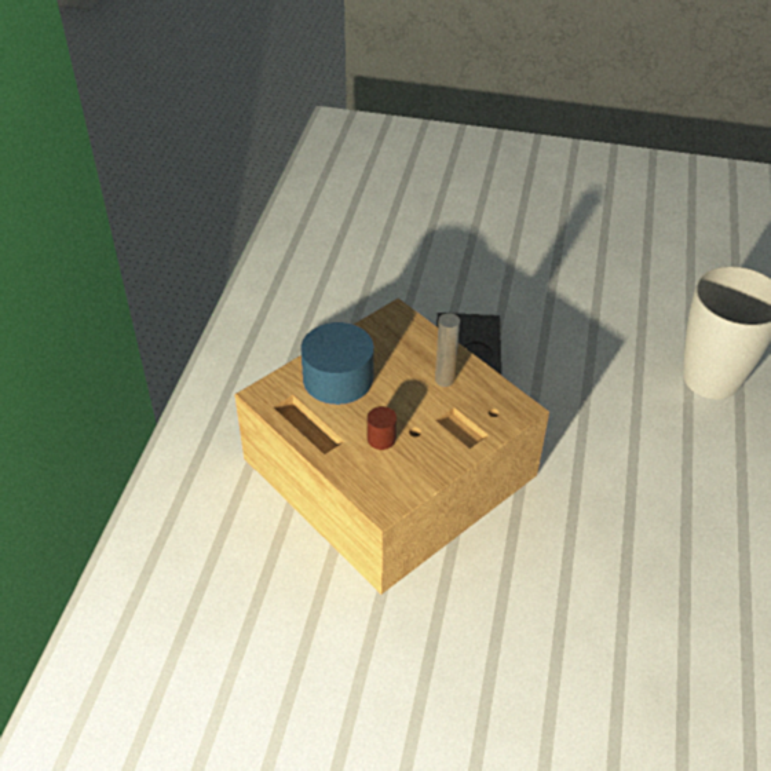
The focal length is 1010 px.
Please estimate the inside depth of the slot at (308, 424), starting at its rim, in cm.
1.2 cm.
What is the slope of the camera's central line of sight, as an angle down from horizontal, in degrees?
47°.
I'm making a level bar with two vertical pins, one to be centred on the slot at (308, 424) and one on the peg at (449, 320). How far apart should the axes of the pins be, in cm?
10.4 cm.
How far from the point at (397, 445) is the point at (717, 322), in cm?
26.0 cm.
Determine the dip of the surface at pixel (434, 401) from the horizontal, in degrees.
0°.
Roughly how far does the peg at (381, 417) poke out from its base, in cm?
2.2 cm.
